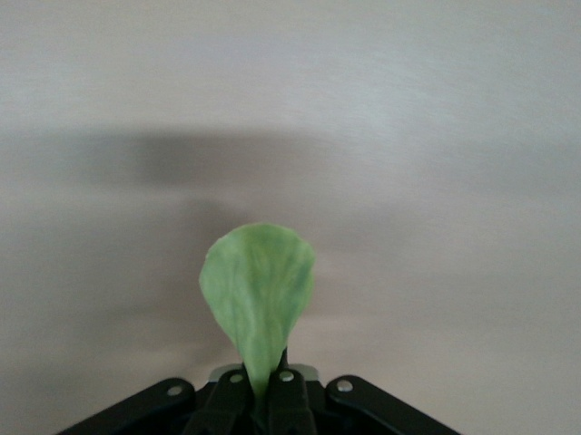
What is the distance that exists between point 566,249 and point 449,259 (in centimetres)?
7.5

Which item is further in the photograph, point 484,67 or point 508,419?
point 508,419

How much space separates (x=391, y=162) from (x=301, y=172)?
5.2cm

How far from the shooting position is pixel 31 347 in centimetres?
22.9

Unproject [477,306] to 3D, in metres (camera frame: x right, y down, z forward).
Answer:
(0.121, 0.058, 0.228)

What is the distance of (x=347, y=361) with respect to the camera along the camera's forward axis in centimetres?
23.5

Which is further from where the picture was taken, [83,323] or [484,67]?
[83,323]

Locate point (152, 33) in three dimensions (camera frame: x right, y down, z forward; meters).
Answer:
(-0.074, -0.098, 0.183)

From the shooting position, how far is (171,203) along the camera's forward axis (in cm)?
20.7

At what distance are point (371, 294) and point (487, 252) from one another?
0.08m

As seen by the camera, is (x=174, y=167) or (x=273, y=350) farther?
(x=174, y=167)

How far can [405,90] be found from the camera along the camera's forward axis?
193 mm

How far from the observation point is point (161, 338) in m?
0.23

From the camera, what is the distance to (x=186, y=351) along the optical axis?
232 millimetres

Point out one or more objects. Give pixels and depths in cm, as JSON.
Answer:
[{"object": "lettuce", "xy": [259, 300], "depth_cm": 12.7}]

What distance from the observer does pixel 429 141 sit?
0.20 metres

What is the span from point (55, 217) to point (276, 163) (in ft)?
0.45

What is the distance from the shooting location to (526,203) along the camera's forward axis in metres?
0.21
